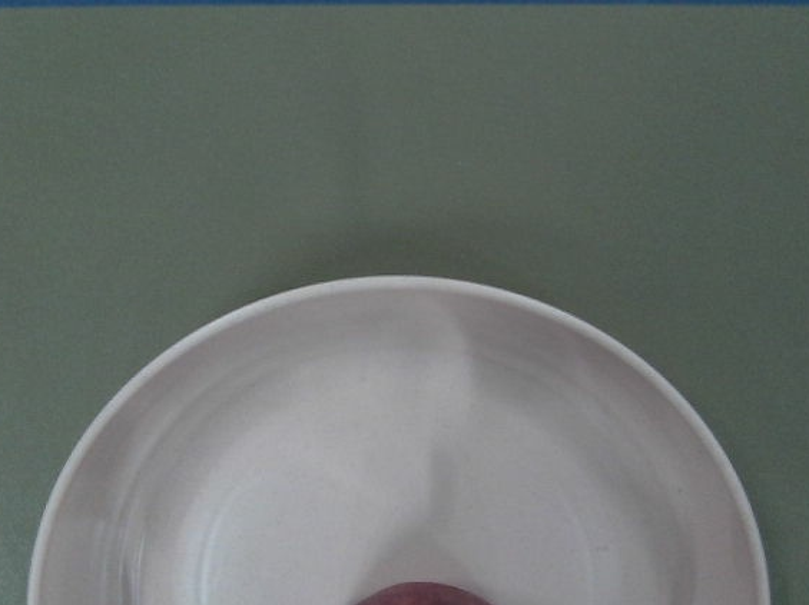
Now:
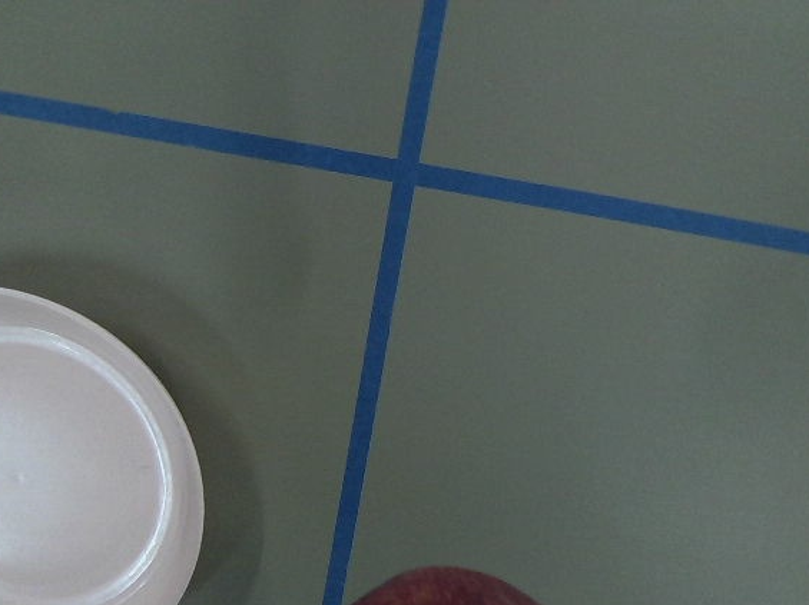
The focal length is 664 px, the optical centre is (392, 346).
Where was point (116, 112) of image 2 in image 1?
out of view
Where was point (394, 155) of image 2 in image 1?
out of view
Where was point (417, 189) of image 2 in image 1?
out of view
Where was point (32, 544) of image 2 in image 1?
out of view
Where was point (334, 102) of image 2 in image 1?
out of view
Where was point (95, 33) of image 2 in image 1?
out of view
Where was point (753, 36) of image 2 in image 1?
out of view
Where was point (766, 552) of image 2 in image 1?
out of view
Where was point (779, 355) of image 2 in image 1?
out of view
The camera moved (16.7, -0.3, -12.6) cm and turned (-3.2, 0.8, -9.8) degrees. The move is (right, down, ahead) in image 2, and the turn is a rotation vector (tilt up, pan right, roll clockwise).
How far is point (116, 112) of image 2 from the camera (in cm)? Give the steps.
Same point in image 1: out of view, so can't triangulate
Estimated depth ≈ 29.8 cm
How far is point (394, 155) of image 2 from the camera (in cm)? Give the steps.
Same point in image 1: out of view, so can't triangulate
Estimated depth ≈ 29.9 cm
